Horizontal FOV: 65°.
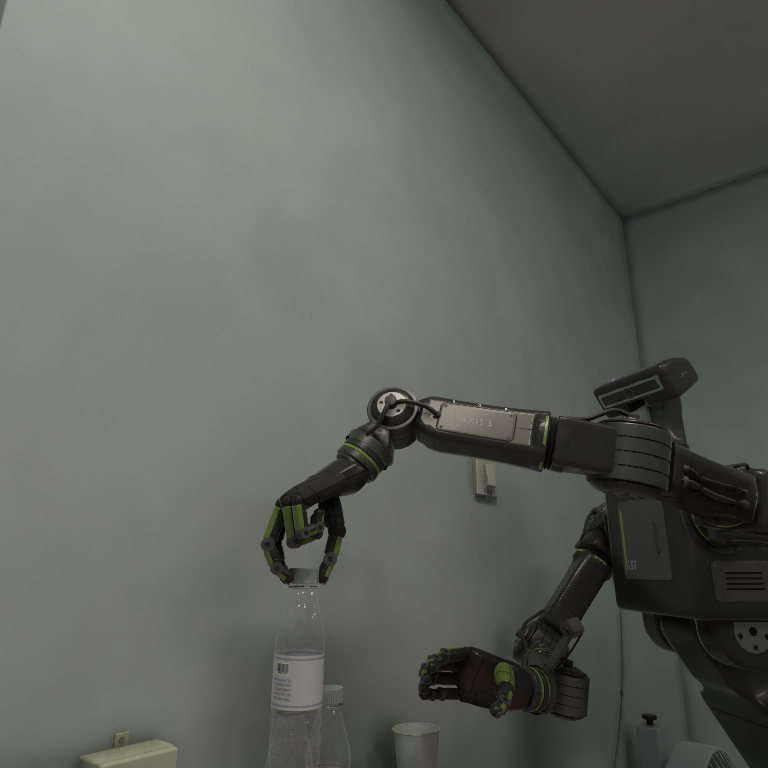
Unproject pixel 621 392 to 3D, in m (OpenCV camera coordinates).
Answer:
(0.460, 0.016, 1.161)

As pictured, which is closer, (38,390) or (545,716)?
(38,390)

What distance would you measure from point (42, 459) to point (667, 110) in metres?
2.150

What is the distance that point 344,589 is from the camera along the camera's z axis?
3.022 feet

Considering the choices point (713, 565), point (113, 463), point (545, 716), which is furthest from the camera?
point (545, 716)

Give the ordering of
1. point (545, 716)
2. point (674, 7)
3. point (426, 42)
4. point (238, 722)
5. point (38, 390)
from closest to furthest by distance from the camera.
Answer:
point (38, 390)
point (238, 722)
point (545, 716)
point (426, 42)
point (674, 7)

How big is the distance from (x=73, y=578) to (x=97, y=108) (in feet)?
1.838

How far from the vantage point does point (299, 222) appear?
0.998m

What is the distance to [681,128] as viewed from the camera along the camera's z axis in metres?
2.092

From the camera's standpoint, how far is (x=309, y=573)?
702 millimetres

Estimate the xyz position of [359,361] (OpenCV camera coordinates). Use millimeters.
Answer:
(-43, -39, 1052)

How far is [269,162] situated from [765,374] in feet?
6.482

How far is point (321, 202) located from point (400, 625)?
738 mm

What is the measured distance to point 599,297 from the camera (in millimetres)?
2188

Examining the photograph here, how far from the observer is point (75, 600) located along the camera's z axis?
0.621 m

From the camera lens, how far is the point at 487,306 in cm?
147.5

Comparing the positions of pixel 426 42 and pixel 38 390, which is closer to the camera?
pixel 38 390

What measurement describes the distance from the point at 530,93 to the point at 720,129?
72.1 cm

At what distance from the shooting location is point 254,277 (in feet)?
2.943

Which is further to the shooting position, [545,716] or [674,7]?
[674,7]

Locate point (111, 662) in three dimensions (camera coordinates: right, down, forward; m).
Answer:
(-0.290, 0.296, 0.637)

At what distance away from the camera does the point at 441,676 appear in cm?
84.4

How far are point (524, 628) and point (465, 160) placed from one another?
1116 millimetres
